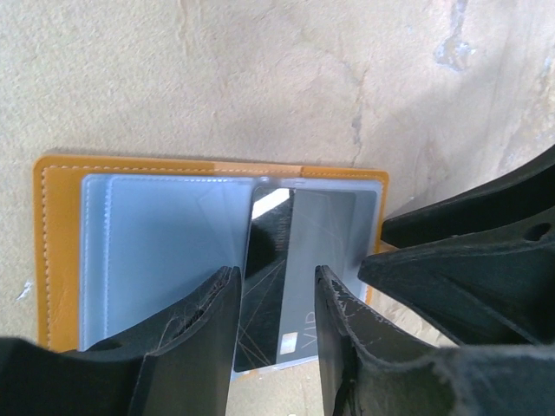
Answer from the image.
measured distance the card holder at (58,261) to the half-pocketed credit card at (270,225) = 7.9 cm
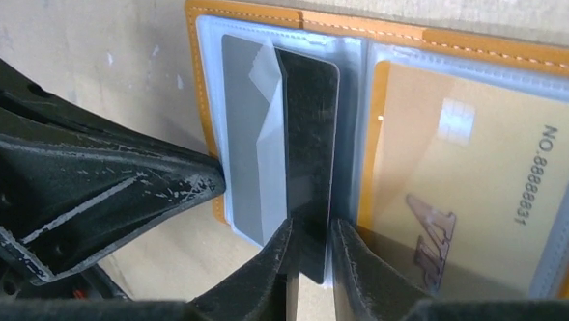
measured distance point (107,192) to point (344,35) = 11.3 cm
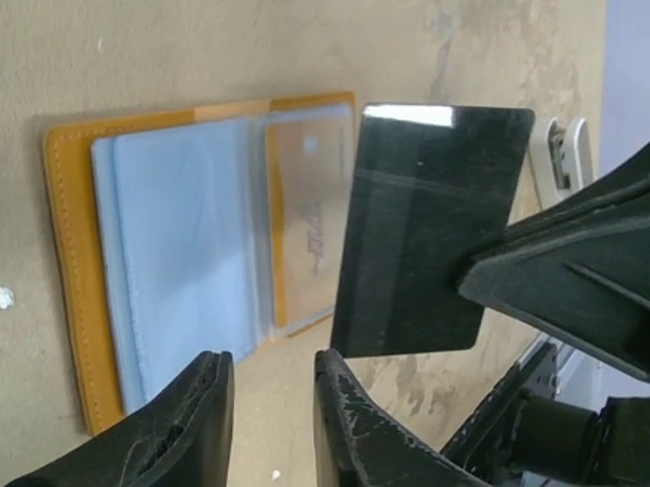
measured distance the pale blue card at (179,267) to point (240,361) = 5.8 cm
